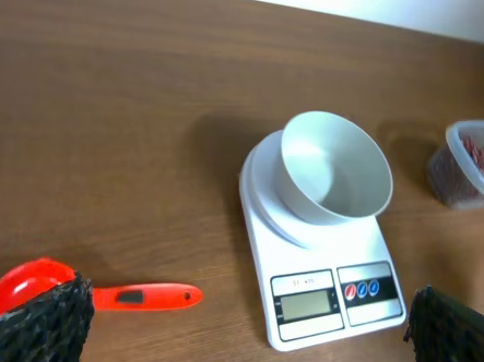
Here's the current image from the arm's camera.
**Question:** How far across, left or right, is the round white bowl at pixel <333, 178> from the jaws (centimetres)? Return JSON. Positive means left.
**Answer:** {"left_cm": -8.3}

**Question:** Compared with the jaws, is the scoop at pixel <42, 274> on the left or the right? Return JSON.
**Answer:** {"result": "left"}

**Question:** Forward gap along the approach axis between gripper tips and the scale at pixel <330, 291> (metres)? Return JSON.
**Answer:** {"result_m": 0.185}

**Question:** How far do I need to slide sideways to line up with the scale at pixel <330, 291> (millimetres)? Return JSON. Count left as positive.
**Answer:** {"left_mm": -70}

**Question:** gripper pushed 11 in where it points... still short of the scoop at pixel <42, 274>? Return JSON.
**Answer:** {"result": false}

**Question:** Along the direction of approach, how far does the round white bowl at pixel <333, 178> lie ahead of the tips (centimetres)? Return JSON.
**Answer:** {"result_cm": 27.5}

